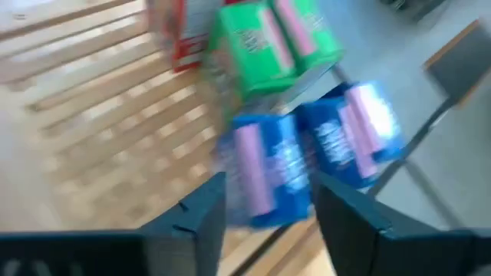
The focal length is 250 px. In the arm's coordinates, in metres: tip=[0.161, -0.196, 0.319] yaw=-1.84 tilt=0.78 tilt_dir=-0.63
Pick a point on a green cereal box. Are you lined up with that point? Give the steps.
Green cereal box: pixel (249, 65)
Going straight down, the gripper lands at: (207, 209)
Gap right in the picture ≈ 0.002 m
Gap up in the picture ≈ 0.089 m
Picture right, in the arm's axes = (cos(yaw), sin(yaw)) = (cos(-1.84), sin(-1.84)) = (-0.266, -0.964)
Picture up, in the arm's axes = (-sin(yaw), cos(yaw)) = (0.964, -0.266)
Move = gap right · picture right + gap up · picture up = 0.002 · (-0.266, -0.964) + 0.089 · (0.964, -0.266) = (0.085, -0.026) m
New position = tip + move = (0.161, -0.196) + (0.085, -0.026) = (0.246, -0.222) m
Length of the move = √(0.085² + (-0.026)²) = 0.089 m
Lined up (within 0.02 m)? 0.089 ≥ 0.02, so no
